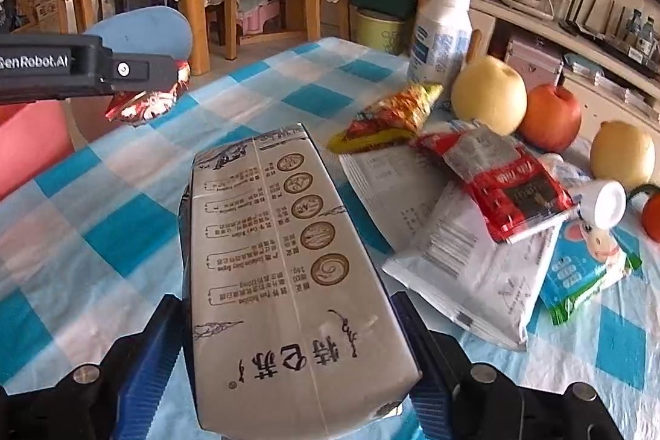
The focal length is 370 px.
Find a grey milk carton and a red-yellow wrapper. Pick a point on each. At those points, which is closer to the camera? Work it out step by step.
Grey milk carton: pixel (291, 283), depth ~ 10.0 cm
Red-yellow wrapper: pixel (388, 114), depth ~ 27.2 cm
Comparison: 10.0 < 27.2
Answer: grey milk carton
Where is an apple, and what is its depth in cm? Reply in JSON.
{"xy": [551, 114], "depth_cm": 29.9}
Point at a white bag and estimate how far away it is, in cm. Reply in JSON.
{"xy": [478, 271], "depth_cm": 18.6}
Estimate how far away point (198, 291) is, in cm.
10.4
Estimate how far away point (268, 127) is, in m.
0.328
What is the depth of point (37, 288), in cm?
19.2
